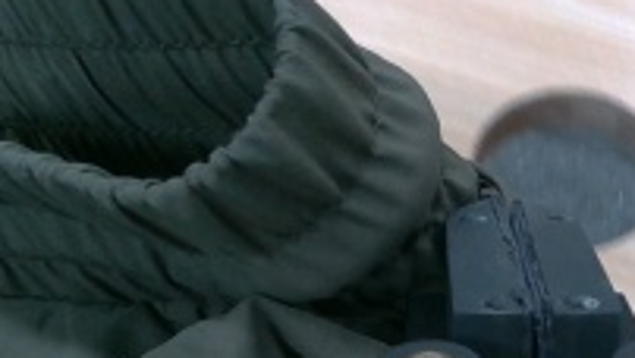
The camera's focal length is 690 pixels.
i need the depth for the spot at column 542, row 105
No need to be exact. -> 18 centimeters
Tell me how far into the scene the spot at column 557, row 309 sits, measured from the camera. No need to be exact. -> 7 centimeters
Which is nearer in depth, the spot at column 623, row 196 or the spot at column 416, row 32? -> The spot at column 623, row 196
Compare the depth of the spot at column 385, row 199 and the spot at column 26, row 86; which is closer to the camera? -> The spot at column 385, row 199
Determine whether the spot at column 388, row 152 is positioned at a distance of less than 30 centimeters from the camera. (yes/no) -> Yes
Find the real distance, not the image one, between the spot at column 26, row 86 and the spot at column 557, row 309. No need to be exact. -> 15 centimeters
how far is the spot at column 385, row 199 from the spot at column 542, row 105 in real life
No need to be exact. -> 8 centimeters
